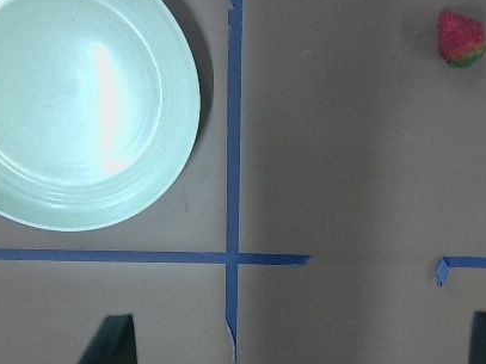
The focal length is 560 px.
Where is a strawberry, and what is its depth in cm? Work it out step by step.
Location: (462, 43)
Opposite edges: (462, 16), (462, 66)
Apparent span = 66 - 16 = 50 px
Real span ~ 3.3 cm
Depth = focal length * real span / apparent span = 560 * 3.3 / 50 = 37.0 cm
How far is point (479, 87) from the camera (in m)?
0.403
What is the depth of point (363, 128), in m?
0.413
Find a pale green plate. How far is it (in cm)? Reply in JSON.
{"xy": [54, 85], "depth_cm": 39.7}
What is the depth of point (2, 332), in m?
0.475
